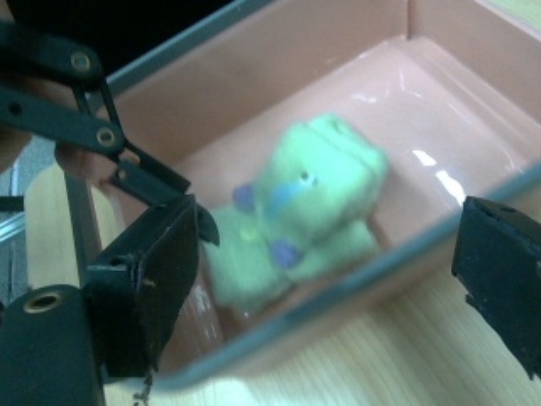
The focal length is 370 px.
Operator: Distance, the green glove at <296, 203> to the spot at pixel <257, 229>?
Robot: 27 millimeters.
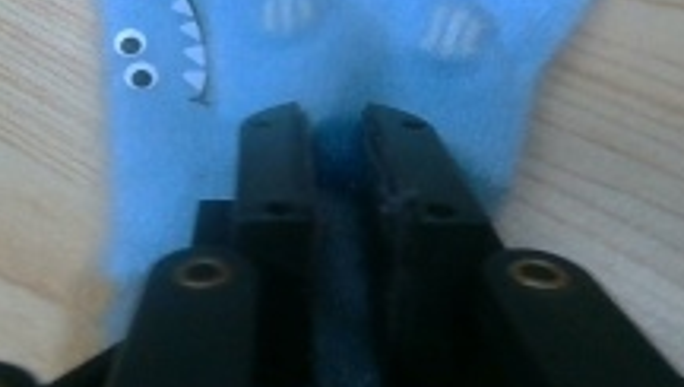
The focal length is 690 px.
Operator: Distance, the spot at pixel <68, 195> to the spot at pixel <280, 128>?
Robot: 45 millimeters.
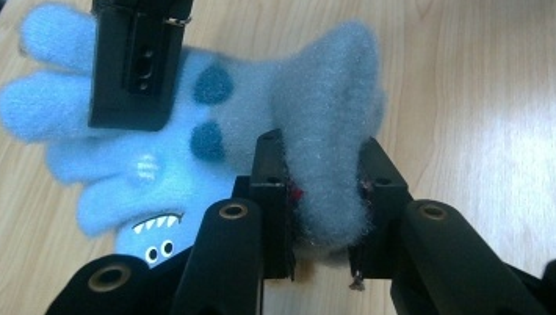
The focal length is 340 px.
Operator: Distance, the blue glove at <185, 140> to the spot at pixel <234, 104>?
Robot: 18 millimeters.
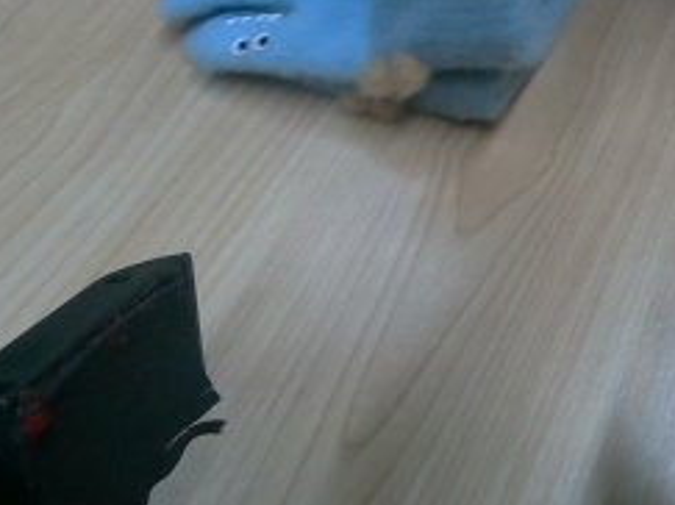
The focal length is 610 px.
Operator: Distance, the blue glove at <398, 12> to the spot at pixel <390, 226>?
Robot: 64 millimeters.
